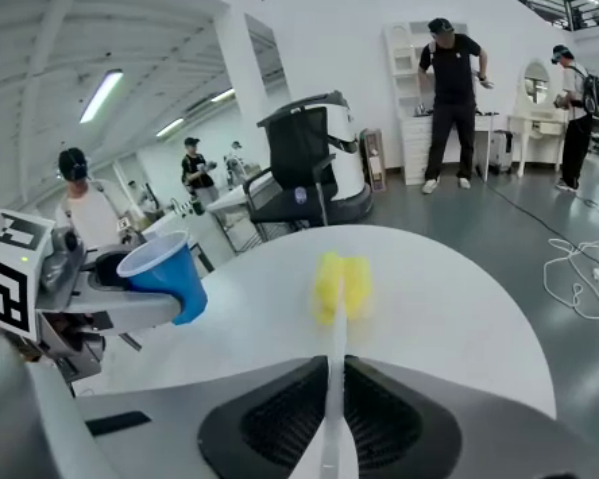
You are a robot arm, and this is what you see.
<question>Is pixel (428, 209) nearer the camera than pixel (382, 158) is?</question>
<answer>yes</answer>
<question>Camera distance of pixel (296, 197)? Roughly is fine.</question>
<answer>about 130 centimeters</answer>
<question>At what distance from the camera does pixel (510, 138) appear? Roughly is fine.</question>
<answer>about 149 centimeters</answer>
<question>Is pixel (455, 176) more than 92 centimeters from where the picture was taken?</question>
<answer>yes</answer>
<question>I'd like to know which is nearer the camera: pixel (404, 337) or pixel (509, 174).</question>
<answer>pixel (404, 337)</answer>
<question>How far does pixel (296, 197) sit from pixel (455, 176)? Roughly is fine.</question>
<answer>about 207 centimeters</answer>
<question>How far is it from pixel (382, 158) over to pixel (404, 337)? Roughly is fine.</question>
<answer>about 236 centimeters</answer>
